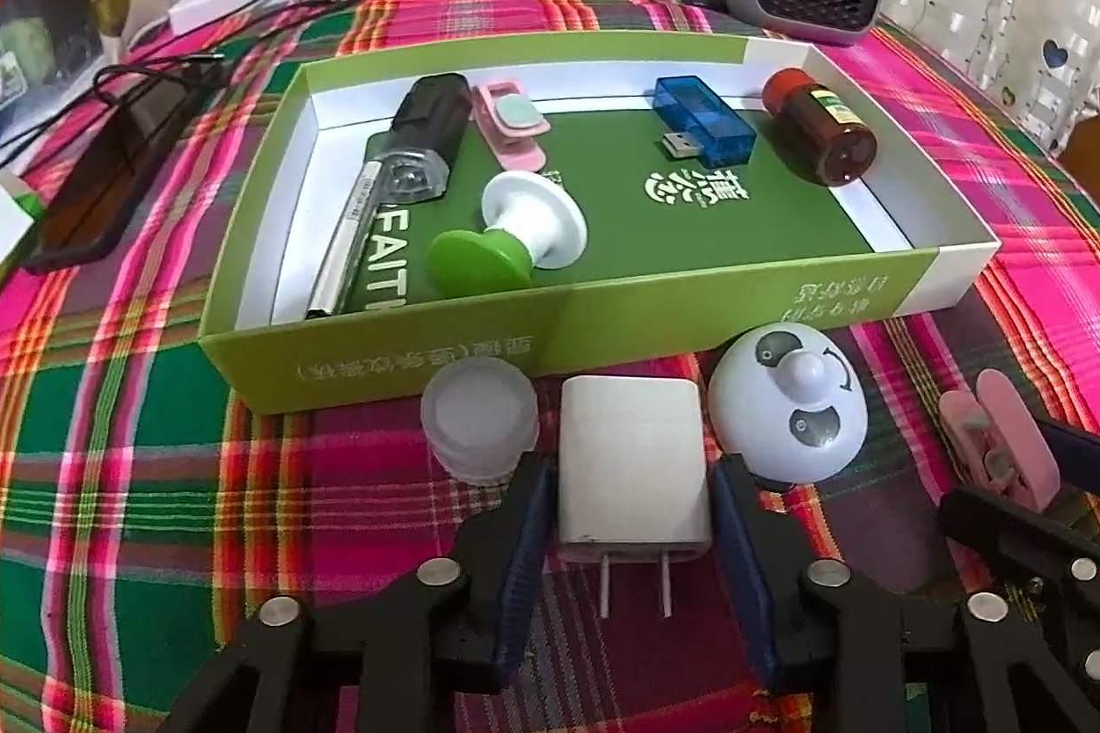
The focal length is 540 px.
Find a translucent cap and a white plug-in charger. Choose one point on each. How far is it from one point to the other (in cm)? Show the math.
Translucent cap: pixel (480, 419), depth ≈ 11.5 cm
White plug-in charger: pixel (632, 463), depth ≈ 11.3 cm
Gap across the image ≈ 3.5 cm
Depth gap = 11.5 - 11.3 = 0.2 cm
Straight-line distance = sqrt(gap across the image^2 + depth gap^2) = sqrt(3.5^2 + 0.2^2) = 3.5 cm
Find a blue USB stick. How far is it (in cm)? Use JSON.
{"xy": [702, 127], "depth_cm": 20.1}
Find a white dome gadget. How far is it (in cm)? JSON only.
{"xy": [785, 415], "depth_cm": 12.6}
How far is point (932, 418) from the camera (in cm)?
15.0
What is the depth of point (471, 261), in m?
0.129
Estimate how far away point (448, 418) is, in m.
0.115
